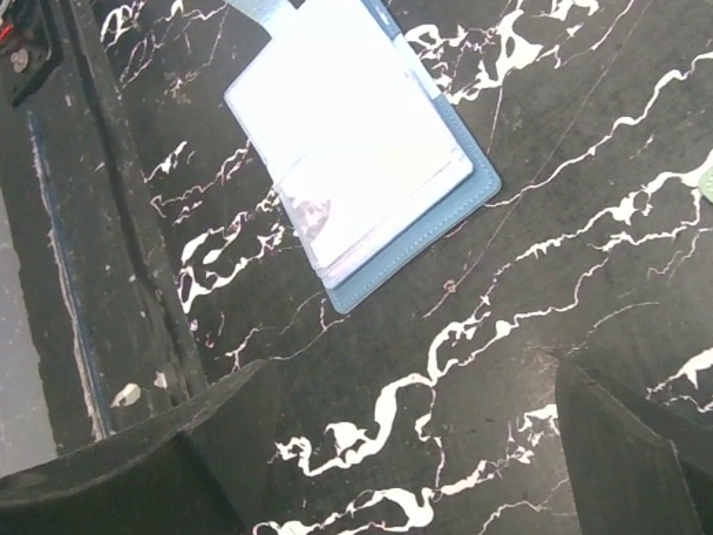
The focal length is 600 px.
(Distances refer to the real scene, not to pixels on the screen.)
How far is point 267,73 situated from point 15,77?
307 millimetres

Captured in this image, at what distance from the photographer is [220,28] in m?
0.39

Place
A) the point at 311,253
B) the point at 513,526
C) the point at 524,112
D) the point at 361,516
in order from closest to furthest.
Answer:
the point at 513,526, the point at 524,112, the point at 361,516, the point at 311,253

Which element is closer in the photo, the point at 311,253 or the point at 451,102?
the point at 451,102

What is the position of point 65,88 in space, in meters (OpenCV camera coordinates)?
(-0.223, -0.137, 0.492)

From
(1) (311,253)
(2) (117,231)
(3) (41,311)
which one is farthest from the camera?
(3) (41,311)

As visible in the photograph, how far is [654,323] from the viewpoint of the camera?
214mm

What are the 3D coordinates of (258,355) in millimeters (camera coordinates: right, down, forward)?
(-52, 49, 333)

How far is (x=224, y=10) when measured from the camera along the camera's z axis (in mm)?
389

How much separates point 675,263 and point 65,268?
411 mm

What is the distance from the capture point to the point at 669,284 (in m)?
0.21

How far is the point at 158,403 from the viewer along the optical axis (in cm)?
38.3

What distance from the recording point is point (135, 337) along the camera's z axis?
404 millimetres

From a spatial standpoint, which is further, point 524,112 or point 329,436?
point 329,436

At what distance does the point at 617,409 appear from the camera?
99 millimetres

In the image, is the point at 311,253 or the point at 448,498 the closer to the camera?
the point at 448,498

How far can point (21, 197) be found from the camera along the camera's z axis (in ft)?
1.66

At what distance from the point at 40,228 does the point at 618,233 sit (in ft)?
1.40

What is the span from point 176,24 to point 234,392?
0.36m

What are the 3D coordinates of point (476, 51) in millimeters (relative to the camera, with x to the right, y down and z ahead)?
(56, -100, 277)

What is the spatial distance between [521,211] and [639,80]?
0.07 m

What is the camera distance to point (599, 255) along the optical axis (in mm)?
230

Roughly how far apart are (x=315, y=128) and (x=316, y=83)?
0.02 meters
